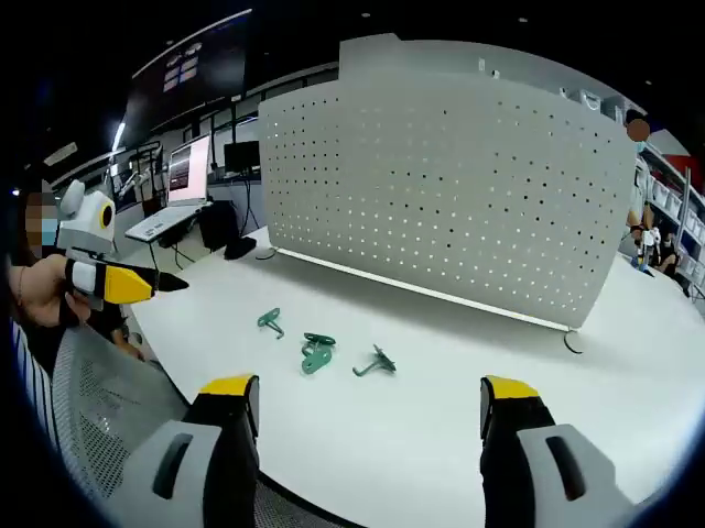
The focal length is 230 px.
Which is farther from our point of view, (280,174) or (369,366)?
(280,174)

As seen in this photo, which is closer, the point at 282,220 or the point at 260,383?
the point at 260,383

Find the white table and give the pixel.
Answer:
[617,385]

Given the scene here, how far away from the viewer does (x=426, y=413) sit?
217mm

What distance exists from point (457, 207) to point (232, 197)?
2.642 meters

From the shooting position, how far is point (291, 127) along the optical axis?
37.9cm

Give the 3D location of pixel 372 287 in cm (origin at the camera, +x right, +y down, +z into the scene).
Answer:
(1.2, 3.2, 43.0)

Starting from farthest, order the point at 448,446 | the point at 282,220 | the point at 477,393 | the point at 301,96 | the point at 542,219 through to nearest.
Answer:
the point at 282,220
the point at 301,96
the point at 542,219
the point at 477,393
the point at 448,446

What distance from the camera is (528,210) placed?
0.878 feet

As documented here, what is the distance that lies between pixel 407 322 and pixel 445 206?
188mm

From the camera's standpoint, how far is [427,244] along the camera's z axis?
371mm

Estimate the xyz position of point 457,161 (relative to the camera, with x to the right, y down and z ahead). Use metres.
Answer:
(0.130, -0.156, 0.288)

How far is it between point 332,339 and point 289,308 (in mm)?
116

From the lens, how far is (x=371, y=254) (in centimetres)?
43.2

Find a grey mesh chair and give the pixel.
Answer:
(100, 408)

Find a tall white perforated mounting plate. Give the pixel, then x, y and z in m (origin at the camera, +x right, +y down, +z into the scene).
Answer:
[441,187], at (0.111, -0.123, 0.318)

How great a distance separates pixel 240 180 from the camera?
216.6 cm

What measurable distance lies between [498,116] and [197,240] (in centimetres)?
343.6

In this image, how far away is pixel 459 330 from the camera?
32.9 cm

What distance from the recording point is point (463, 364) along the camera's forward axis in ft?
0.896
